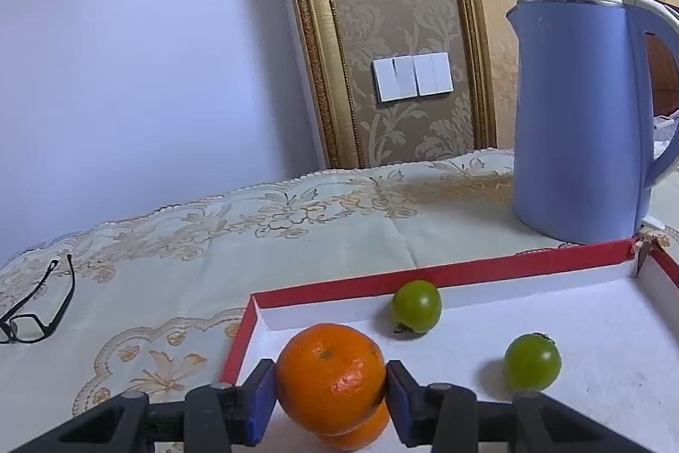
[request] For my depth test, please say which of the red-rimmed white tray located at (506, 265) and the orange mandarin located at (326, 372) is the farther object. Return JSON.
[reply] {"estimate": "red-rimmed white tray"}
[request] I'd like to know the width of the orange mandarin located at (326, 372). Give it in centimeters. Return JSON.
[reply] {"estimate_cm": 3.6}
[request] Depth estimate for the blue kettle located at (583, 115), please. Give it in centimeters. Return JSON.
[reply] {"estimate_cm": 27.7}
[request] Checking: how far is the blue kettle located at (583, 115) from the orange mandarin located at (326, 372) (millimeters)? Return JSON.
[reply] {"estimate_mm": 308}
